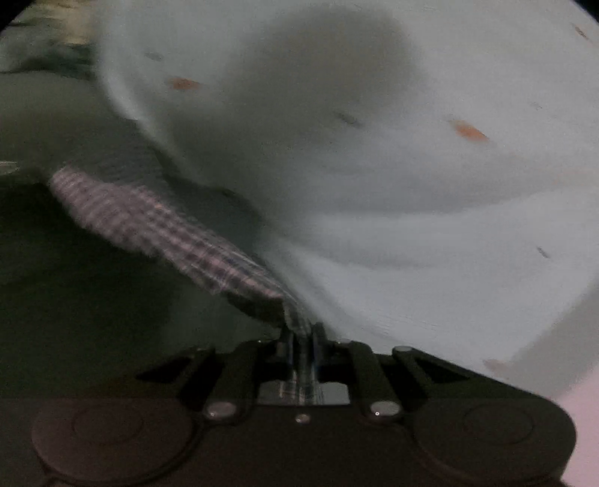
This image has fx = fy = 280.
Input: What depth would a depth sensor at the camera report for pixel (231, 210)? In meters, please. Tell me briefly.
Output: Maybe 0.484 metres.
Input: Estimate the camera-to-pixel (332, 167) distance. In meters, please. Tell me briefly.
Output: Estimated at 0.422 metres.
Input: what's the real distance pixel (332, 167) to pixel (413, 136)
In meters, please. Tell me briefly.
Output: Close to 0.141 metres.
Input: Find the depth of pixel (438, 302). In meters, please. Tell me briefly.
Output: I'd estimate 0.469 metres.
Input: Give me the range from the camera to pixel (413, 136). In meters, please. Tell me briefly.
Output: The camera is 0.384 metres from pixel (413, 136).
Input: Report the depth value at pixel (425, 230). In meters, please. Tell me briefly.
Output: 0.429 metres from the camera.
